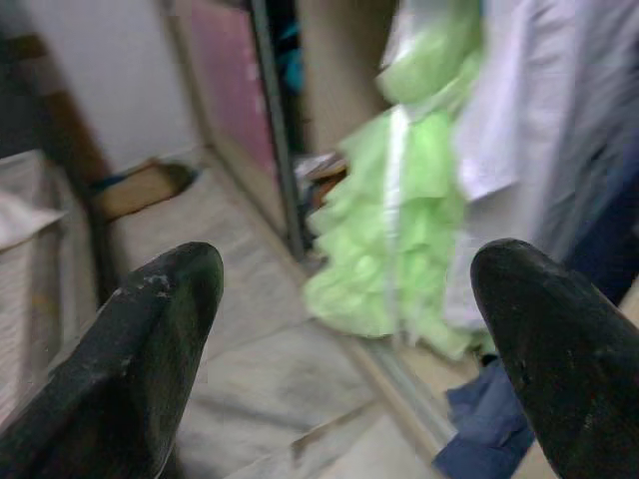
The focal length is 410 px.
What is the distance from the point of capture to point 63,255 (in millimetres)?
781

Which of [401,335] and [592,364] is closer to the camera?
[592,364]

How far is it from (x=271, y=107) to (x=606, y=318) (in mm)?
851

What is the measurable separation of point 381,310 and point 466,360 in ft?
0.723

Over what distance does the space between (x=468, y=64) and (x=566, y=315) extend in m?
0.549

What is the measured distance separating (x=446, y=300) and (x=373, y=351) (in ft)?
0.966

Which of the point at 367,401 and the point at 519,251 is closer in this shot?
the point at 519,251

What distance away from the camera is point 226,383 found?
3.082ft

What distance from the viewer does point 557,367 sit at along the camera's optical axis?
7.1 cm

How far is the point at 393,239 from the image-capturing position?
690mm

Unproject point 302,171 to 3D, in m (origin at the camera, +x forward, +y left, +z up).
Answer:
(0.986, 0.052, 0.167)

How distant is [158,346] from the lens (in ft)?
0.212

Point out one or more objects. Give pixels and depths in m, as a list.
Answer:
- green garment (399,230): 0.685 m

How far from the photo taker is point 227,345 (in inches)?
40.15

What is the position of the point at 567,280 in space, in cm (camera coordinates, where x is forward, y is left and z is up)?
(7.4, -4.4, -0.7)

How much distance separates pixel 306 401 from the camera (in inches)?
35.44

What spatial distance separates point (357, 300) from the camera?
780 mm

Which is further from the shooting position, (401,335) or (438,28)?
(401,335)
